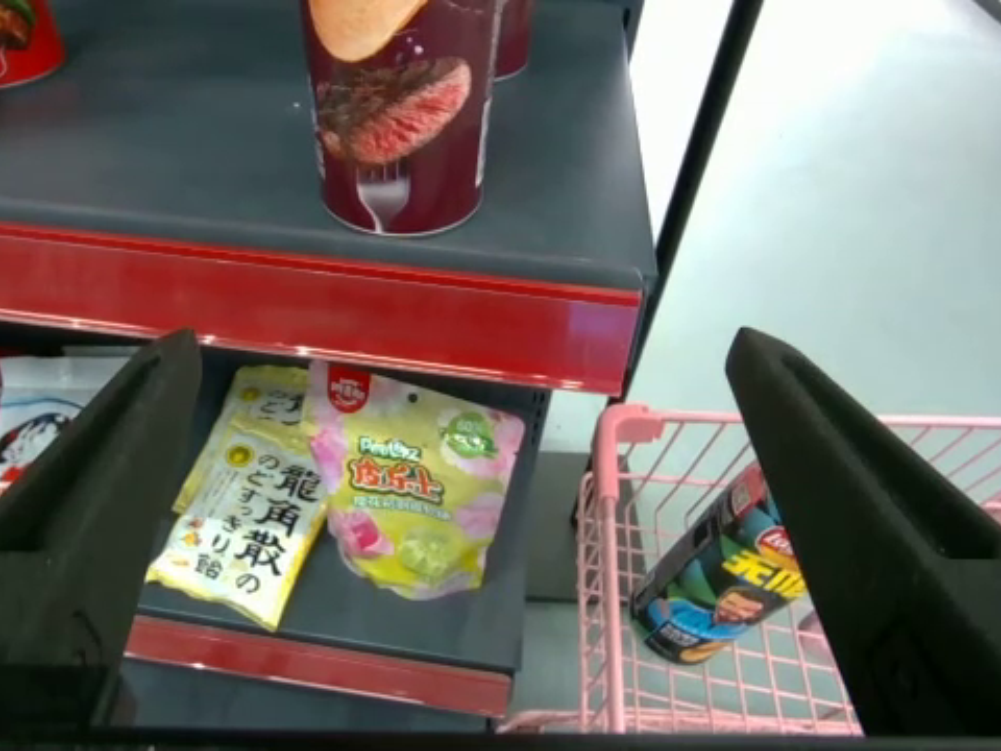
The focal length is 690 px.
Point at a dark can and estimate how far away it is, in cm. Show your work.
Pixel: (724, 580)
Endpoints: (686, 532), (751, 627)
Apparent size = √((751 − 686)² + (627 − 532)²) = 115 px
True size ≈ 6.8 cm
Depth = focal length × true size ÷ apparent size = 690 × 6.8 ÷ 115 = 40.8 cm
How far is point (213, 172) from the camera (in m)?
0.29
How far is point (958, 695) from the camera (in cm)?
7.1
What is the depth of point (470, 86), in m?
0.22
